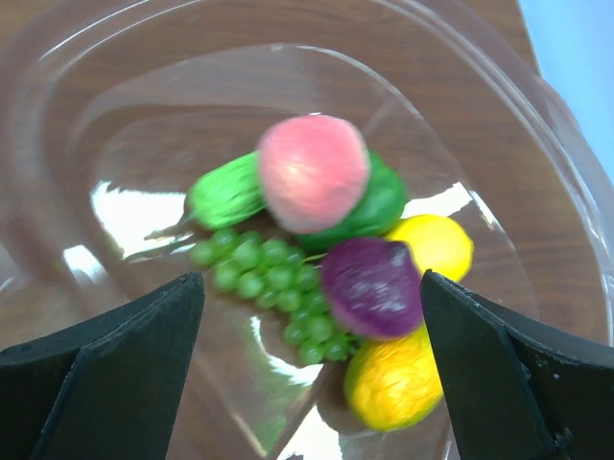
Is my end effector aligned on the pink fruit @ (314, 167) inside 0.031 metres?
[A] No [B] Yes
B
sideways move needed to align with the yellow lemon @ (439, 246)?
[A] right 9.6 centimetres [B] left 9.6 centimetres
A
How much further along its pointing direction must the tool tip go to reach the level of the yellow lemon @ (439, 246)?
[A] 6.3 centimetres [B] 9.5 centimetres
B
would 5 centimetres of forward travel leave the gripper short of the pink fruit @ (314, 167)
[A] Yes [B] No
A
